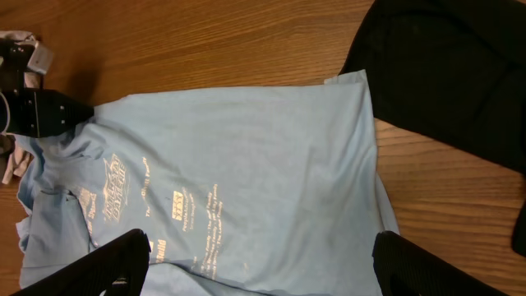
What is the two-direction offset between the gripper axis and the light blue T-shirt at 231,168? To center the light blue T-shirt at 231,168 on the tool axis, the gripper moves 4.1 centimetres to the left and 10.5 centimetres down.
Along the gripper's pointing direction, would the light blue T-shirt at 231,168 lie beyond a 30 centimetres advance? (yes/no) No.
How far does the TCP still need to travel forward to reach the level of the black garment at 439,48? The gripper's remaining advance to be level with the black garment at 439,48 is 20.4 centimetres.
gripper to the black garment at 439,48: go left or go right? Horizontally, the black garment at 439,48 is offset from the gripper to the right.
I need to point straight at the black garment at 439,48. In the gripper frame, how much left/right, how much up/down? In the end effector's frame, pointing the fingers straight at the black garment at 439,48 calls for a shift of 17.4 centimetres to the right and 5.1 centimetres up.
